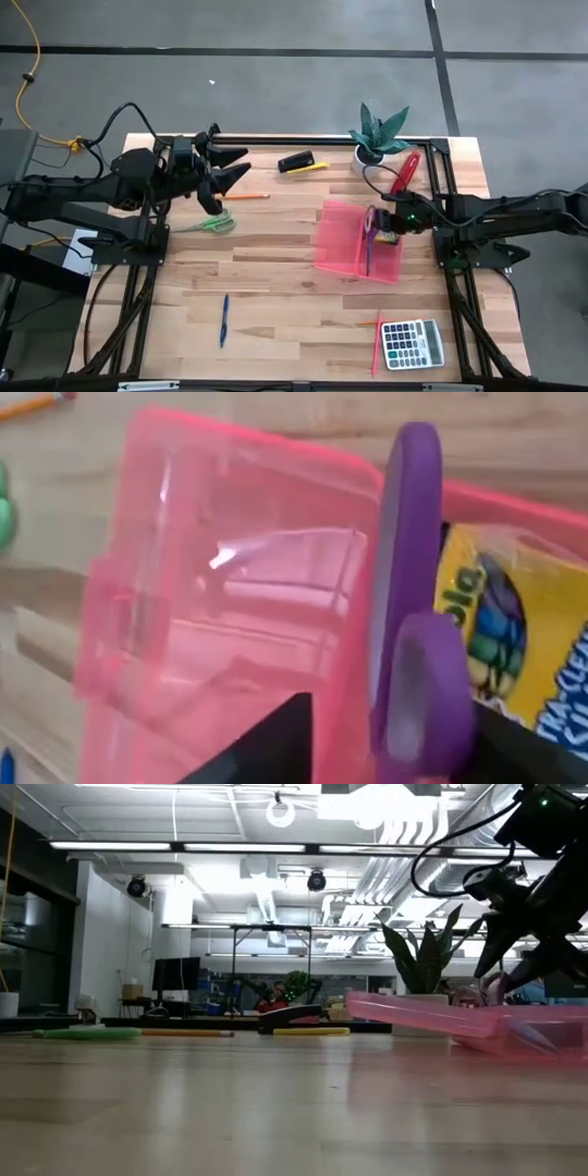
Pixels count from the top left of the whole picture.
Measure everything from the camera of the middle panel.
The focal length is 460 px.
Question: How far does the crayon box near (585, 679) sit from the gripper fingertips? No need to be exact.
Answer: approximately 3 inches

